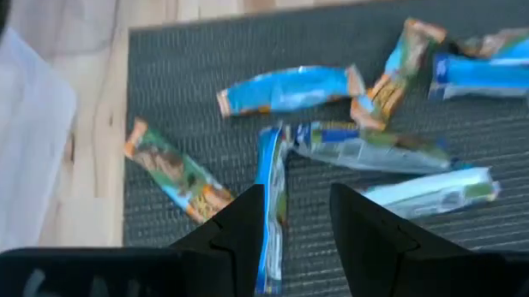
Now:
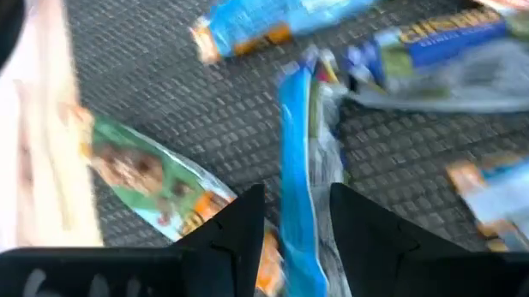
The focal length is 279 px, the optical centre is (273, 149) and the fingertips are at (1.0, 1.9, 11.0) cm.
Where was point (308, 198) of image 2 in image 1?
[266, 192]
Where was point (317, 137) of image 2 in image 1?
[276, 166]
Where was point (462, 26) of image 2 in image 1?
[345, 128]
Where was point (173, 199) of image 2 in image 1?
[189, 184]
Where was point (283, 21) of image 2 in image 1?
[267, 103]
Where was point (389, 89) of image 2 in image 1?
[311, 149]
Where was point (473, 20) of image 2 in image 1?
[350, 127]
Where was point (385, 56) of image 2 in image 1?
[312, 132]
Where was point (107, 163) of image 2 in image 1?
[151, 157]
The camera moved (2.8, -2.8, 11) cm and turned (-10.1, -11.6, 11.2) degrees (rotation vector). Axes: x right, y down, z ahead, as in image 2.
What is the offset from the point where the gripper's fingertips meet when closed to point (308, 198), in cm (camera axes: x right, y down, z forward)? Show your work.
Match in image 1: (266, 192)
Lens distortion: small
With the camera's turn undone = (266, 192) rotated by (10.1, 11.6, -11.2) degrees = (326, 138)
Parallax in y = 138 - 198 = -60 px
Pixels from centre = 138 - 149 = -11 px
Depth = (focal length · move down - pixels from centre · move ahead) / parallax = (279 · (-2.8) - (-11) · 11) / (-60) = (-781.2 - (-121)) / (-60) = -660.2 / (-60) = 11.0 cm
Right of the camera = (x - centre x) · depth / focal length = (308 - 273) · 11.0 / 279 = 1.4 cm
Down from the camera = (y - centre y) · depth / focal length = (198 - 149) · 11.0 / 279 = 1.9 cm
Offset = (right, down, depth) - fingertips = (1.4, 1.9, 11.0) - (1.0, 1.9, 11.0) = (0.4, 0.0, 0.0) cm
Would closing now pinch that exact spot? yes
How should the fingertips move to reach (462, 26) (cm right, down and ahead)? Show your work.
Match in image 1: (345, 128)
Lens distortion: small
With the camera's turn undone = (345, 128) rotated by (10.1, 11.6, -11.2) degrees = (402, 52)
Parallax in x = 402 - 462 = -60 px
Pixels from centre = 402 - 273 = 129 px
Depth = (focal length · move right - pixels from centre · move ahead) / parallax = (279 · 2.8 - 129 · 11) / (-60) = (781.2 - 1419) / (-60) = -637.8 / (-60) = 10.6 cm
Right of the camera ≈ 7.3 cm
Down from the camera ≈ -4.8 cm
Offset = (right, down, depth) - fingertips = (7.3, -4.8, 10.6) - (1.0, 1.9, 11.0) = (6.3, -6.7, -0.4) cm
Would closing now pinch that exact spot? no
